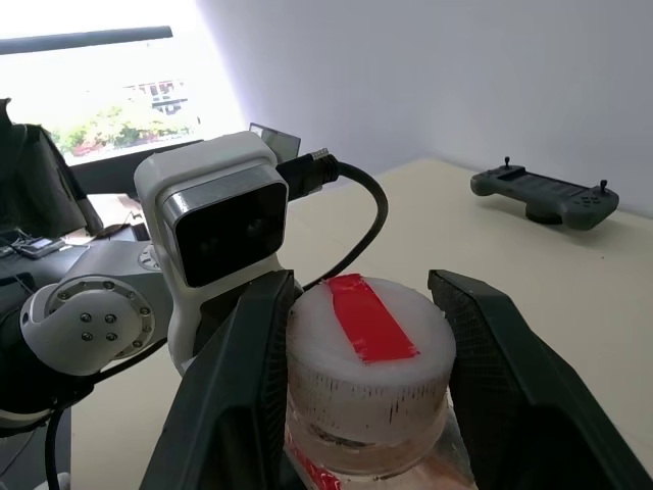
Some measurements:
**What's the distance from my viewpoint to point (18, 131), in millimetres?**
The depth is 1204 mm.

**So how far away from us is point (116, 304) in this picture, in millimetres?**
211 mm from the camera.

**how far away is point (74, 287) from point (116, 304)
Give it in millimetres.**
26 mm or so.

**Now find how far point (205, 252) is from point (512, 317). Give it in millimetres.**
That's roughly 96 mm.

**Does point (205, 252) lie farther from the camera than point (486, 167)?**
No.

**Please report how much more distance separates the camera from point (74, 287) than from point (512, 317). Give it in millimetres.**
About 142 mm further away.

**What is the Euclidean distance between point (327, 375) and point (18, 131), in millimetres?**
I get 1508 mm.

